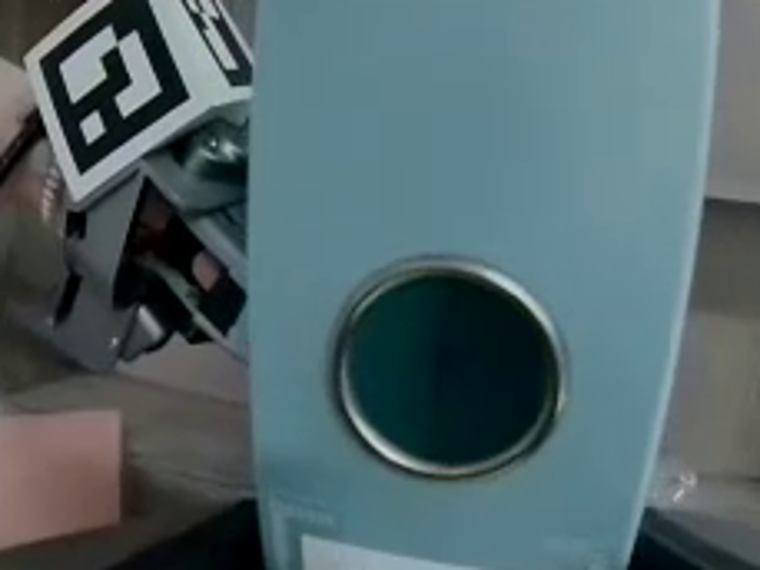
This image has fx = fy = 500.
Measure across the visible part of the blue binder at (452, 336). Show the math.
Actual size ≈ 6.0 cm
Edges: (248, 324), (675, 350)
Apparent size = √((675 − 248)² + (350 − 324)²) = 428 px
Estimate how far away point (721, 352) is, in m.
0.42
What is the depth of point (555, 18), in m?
0.06
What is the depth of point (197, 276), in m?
0.17
